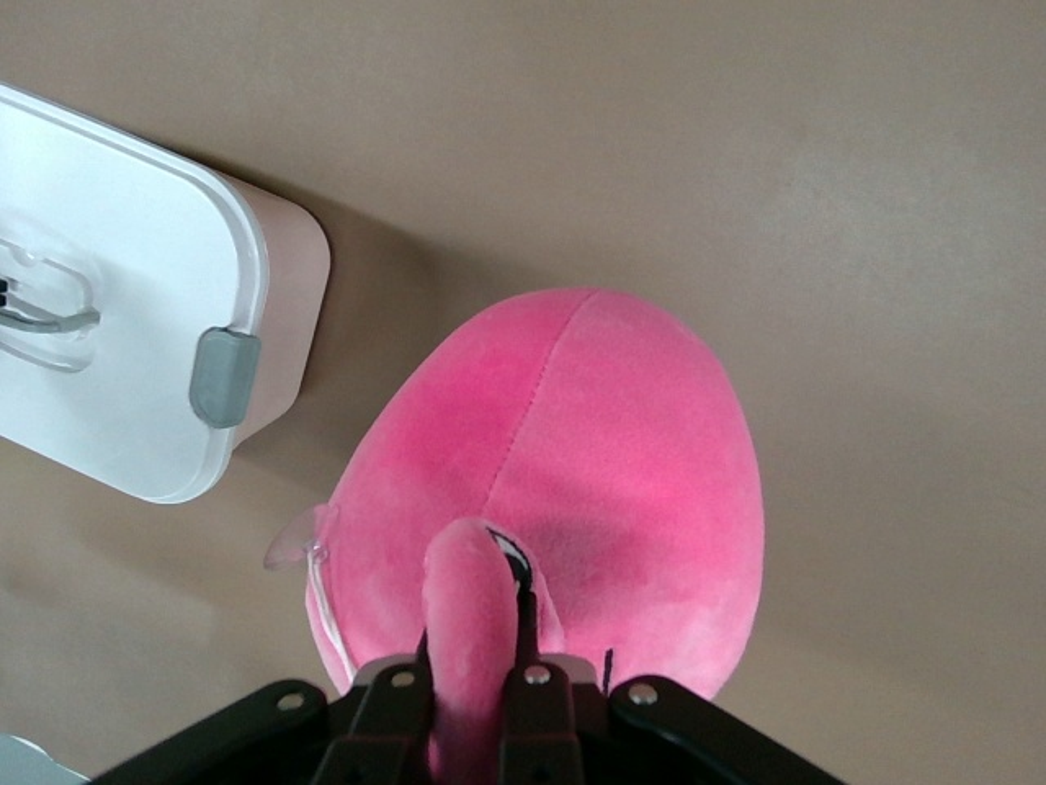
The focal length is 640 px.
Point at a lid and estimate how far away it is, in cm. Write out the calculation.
Location: (136, 262)
Edges: (134, 138), (134, 494)
Size in the image = 494 - 138 = 356 px
True size ≈ 23.7 cm
Depth = focal length * true size / size in the image = 640 * 23.7 / 356 = 42.6 cm
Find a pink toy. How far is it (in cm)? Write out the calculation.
Location: (572, 424)
Edges: (309, 613), (750, 444)
Size in the image = sqrt((750 - 309)^2 + (613 - 444)^2) = 472 px
True size ≈ 14.4 cm
Depth = focal length * true size / size in the image = 640 * 14.4 / 472 = 19.5 cm
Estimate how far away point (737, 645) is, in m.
0.195
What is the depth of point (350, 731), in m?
0.098
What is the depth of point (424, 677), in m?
0.118
